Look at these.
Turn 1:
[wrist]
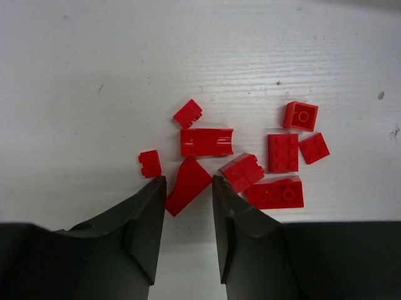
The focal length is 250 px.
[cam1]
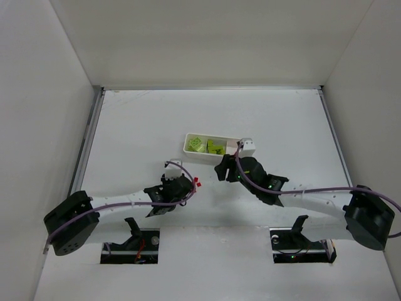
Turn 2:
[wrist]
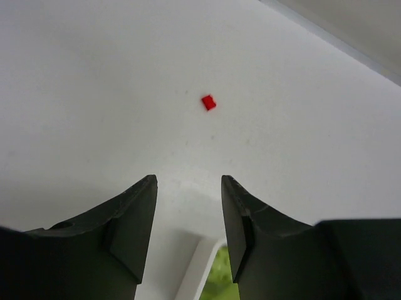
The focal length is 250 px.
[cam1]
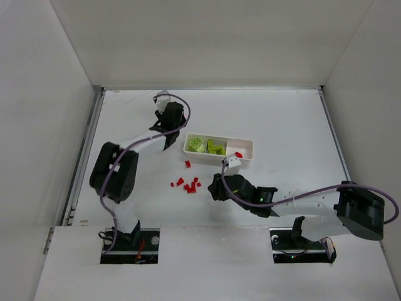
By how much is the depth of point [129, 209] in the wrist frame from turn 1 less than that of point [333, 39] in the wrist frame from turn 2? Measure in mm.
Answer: 268
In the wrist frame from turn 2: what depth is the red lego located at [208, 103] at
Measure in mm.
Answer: 274
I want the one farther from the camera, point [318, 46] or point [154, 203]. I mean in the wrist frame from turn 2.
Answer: point [318, 46]
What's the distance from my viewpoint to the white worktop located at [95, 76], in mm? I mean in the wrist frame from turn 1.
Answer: 146
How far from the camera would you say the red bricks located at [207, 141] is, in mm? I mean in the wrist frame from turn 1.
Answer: 144
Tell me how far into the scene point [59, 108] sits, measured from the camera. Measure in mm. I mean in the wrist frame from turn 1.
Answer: 145
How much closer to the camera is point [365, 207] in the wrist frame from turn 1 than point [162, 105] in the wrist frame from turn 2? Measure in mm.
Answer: 94
